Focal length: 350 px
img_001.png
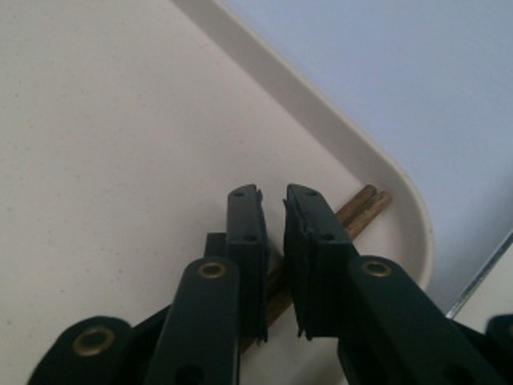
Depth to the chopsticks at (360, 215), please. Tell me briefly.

Around 121 millimetres.

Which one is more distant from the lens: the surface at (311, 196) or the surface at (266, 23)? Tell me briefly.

Probably the surface at (266, 23).

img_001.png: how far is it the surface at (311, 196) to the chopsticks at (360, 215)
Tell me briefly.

Approximately 38 millimetres.

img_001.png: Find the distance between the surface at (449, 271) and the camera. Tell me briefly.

About 126 millimetres.

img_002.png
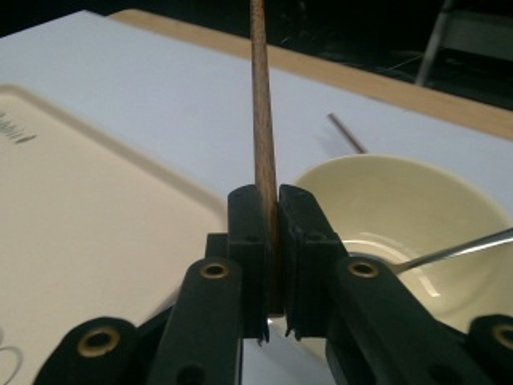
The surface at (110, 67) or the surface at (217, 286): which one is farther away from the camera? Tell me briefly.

The surface at (110, 67), by depth.

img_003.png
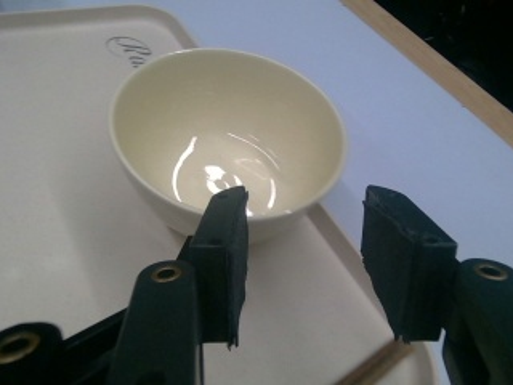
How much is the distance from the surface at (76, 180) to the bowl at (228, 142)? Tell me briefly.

About 96 millimetres.

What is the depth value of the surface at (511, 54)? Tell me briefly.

Around 1487 millimetres.

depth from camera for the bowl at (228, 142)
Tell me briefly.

Depth: 236 millimetres.

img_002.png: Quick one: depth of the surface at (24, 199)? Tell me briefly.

Around 283 millimetres.

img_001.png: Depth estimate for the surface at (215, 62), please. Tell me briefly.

The depth is 140 millimetres.

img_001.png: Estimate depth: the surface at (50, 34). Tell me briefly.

133 millimetres from the camera.

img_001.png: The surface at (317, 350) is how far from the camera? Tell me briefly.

Somewhere near 105 millimetres.

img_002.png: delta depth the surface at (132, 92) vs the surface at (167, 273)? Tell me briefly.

I'd say 181 millimetres.

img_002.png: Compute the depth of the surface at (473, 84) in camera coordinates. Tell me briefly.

1701 millimetres, roughly.

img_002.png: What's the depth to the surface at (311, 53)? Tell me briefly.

Its depth is about 1925 millimetres.

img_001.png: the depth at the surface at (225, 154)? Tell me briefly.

The surface at (225, 154) sits about 125 millimetres away.

